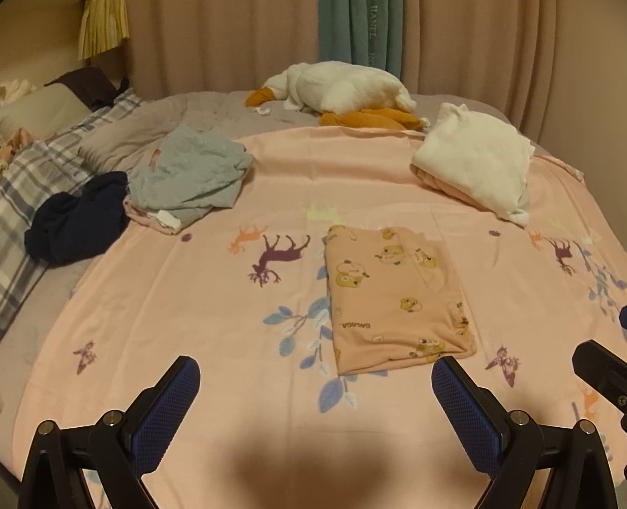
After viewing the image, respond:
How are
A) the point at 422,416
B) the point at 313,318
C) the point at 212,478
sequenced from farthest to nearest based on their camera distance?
the point at 313,318
the point at 422,416
the point at 212,478

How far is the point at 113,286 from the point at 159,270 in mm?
100

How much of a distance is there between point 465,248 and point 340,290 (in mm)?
267

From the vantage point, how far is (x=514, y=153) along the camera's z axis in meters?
0.49

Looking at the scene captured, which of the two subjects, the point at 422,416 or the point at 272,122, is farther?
the point at 272,122

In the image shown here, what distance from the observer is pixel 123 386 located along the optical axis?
0.912 ft

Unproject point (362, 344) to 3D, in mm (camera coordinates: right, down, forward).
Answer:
(57, 104, 310)

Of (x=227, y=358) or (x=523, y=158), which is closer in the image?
(x=227, y=358)

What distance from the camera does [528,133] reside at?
3.832 feet

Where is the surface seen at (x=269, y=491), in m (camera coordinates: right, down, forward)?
(-0.045, 0.229, 0.199)

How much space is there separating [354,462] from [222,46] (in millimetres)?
1558

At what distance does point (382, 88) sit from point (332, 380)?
75.9cm

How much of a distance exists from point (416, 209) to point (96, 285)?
65.1cm

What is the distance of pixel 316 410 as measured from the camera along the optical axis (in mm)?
268

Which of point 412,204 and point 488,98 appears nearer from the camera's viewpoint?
point 412,204

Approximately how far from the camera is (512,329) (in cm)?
32.4

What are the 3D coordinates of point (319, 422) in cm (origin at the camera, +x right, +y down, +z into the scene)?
(0.5, 17.6, 25.7)

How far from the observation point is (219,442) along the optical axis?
0.781 feet

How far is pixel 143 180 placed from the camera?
0.54 m

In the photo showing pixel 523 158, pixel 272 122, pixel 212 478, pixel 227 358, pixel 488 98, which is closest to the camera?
pixel 212 478

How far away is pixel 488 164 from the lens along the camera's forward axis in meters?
0.50

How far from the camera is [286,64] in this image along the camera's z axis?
3.662ft

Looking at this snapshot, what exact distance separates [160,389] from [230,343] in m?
0.27
